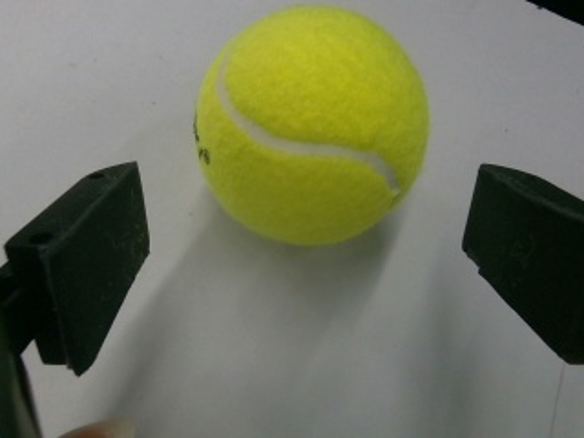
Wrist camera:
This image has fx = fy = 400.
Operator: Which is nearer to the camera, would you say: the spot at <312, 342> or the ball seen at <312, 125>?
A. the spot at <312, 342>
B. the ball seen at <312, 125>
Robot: B. the ball seen at <312, 125>
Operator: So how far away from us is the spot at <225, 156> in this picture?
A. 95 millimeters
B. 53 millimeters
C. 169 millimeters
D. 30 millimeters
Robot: A. 95 millimeters
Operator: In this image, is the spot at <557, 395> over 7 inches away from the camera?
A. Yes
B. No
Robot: B. No
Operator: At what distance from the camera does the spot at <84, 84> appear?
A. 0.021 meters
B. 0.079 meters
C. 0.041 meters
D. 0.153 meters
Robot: D. 0.153 meters
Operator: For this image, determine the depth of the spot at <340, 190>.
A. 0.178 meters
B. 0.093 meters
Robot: B. 0.093 meters
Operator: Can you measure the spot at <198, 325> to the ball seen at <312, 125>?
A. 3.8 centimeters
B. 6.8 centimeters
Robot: B. 6.8 centimeters
